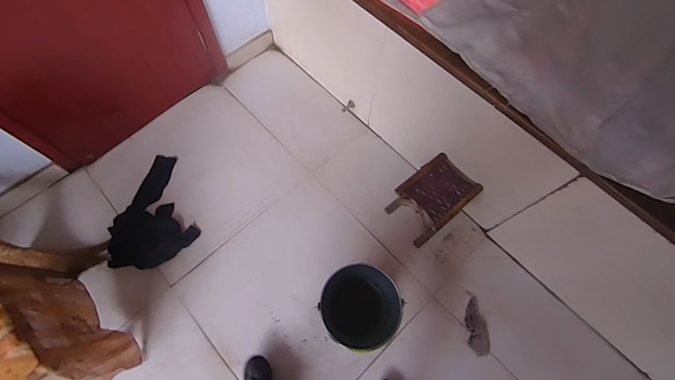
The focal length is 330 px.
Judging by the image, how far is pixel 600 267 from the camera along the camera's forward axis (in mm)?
1133

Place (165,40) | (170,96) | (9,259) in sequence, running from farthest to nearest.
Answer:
(170,96) > (165,40) > (9,259)

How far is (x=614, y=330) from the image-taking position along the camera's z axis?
125.5 cm

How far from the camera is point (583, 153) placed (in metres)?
0.942

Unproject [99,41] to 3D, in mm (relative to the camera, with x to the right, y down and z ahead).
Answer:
(-961, -599, 1336)

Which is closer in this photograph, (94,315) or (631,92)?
(631,92)

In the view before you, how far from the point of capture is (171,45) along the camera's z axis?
1539 mm

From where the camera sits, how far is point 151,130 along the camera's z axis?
1.668 metres

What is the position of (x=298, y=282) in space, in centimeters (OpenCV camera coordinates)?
(-16.8, 40.4, 143.7)

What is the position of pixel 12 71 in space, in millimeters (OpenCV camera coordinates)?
(-1138, -417, 1159)

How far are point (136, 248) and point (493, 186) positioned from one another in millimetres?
1515

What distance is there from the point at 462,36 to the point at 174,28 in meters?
1.238

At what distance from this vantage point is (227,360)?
4.276ft

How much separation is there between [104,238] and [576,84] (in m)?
1.870

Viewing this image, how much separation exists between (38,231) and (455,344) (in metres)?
1.807

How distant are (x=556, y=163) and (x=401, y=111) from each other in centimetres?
65.1

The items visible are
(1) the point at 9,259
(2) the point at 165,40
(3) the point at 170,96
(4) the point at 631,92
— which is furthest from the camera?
(3) the point at 170,96

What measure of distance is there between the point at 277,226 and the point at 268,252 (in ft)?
0.400

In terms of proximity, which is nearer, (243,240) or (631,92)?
(631,92)

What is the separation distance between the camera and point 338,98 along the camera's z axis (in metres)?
1.758

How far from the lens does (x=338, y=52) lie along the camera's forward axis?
1503 millimetres

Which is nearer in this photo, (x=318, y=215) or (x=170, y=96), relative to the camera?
(x=318, y=215)

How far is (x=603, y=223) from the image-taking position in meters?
1.008
